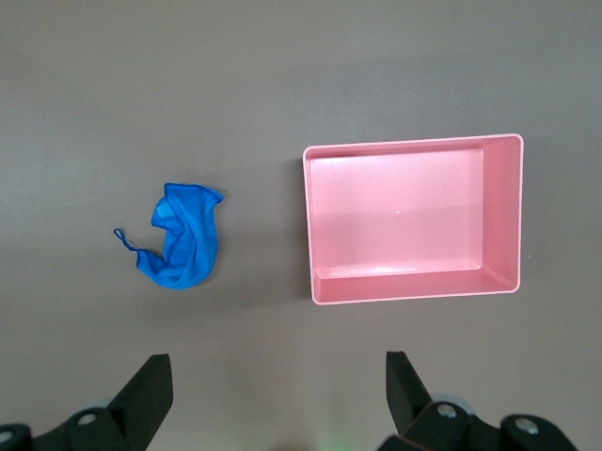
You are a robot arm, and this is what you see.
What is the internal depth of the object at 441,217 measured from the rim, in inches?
approximately 3.5 inches
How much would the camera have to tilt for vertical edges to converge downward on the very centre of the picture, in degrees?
approximately 9 degrees
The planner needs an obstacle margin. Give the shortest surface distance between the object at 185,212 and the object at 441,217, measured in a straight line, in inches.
approximately 5.6 inches
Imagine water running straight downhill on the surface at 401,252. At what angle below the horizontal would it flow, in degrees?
approximately 1 degree
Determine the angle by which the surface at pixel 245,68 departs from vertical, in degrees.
approximately 90 degrees
